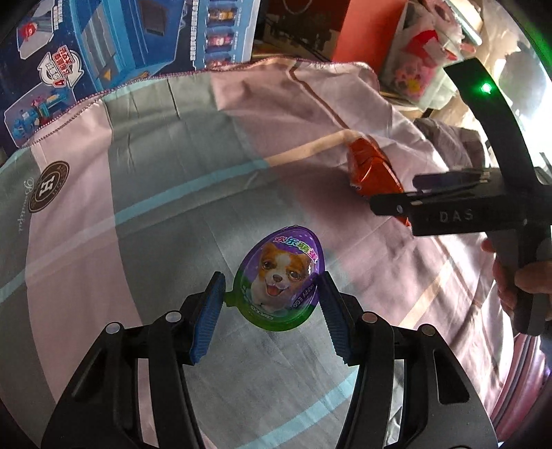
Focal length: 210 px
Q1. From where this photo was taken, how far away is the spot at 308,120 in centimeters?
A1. Approx. 25.5 cm.

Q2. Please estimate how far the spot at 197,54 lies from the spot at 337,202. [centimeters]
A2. Approx. 25.9 cm.

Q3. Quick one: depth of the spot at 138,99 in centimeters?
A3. Approx. 19.7 cm.

